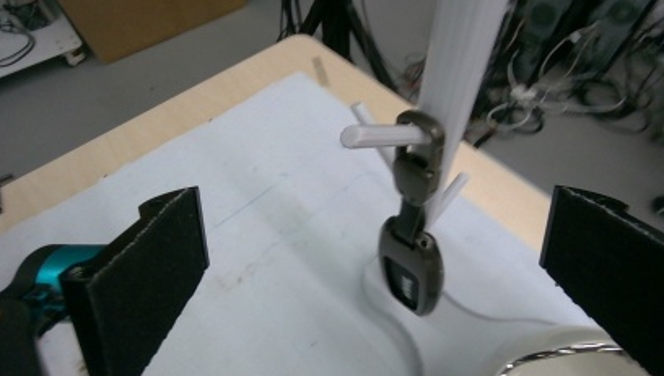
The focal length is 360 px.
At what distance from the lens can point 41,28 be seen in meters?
1.576

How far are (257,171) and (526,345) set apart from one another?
0.281 m

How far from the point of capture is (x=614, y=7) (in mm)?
1197

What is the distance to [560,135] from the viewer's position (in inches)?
48.75

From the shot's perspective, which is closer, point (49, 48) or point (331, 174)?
point (331, 174)

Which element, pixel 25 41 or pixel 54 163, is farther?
pixel 25 41

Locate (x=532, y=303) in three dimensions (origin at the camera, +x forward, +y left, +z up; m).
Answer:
(0.273, -0.156, -0.090)

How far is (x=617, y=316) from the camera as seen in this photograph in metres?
0.071

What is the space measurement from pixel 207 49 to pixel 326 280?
1.613 m

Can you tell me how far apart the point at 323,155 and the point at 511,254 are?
20.7 centimetres

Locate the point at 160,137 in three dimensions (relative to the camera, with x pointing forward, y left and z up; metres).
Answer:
(0.435, 0.211, 0.062)

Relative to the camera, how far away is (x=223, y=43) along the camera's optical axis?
1.659 metres

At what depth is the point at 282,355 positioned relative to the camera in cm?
27.3

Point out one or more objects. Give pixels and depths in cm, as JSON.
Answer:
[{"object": "dark key fob", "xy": [409, 272], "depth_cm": 20.4}, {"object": "white stand", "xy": [466, 64], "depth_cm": 11.3}]

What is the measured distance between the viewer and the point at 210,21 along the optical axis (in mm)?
1757

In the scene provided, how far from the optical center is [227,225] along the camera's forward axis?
1.119 feet

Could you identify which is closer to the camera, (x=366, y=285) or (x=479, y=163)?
(x=366, y=285)

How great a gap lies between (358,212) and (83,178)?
0.318 m
